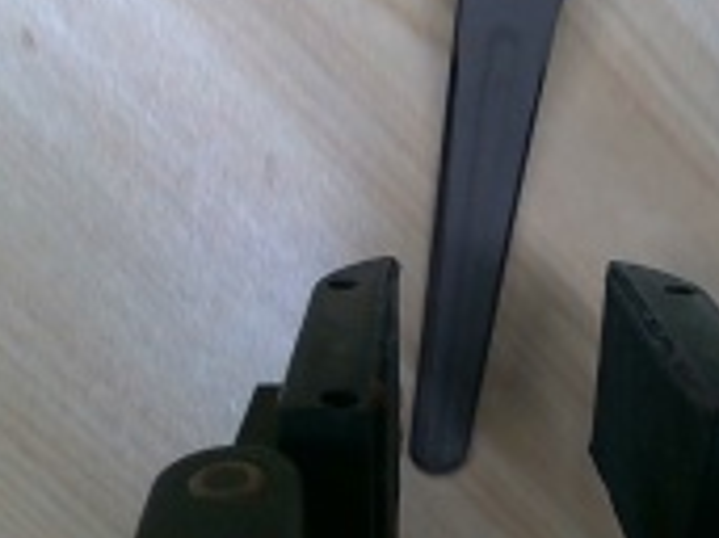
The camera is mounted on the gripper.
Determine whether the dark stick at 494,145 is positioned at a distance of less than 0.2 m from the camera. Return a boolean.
true

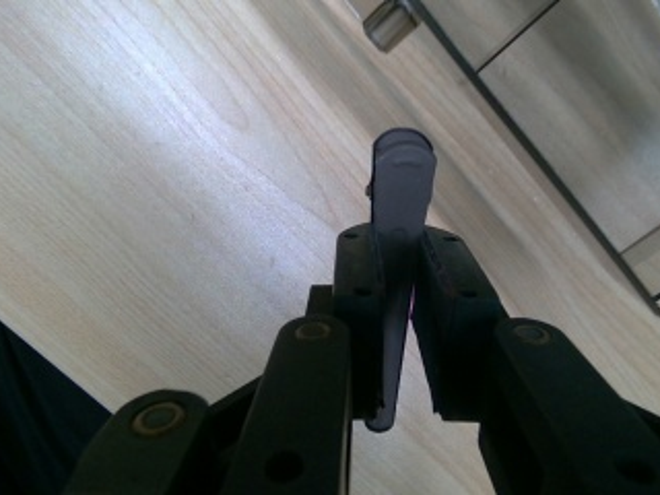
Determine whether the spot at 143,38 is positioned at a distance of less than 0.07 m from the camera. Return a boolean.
false

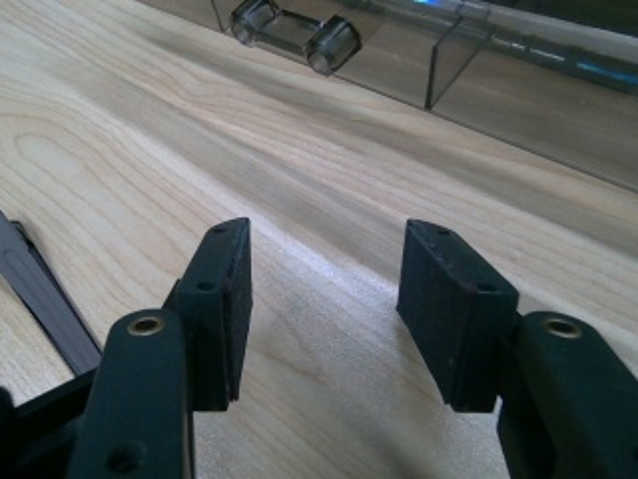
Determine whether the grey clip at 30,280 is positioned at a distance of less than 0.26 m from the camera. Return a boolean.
true

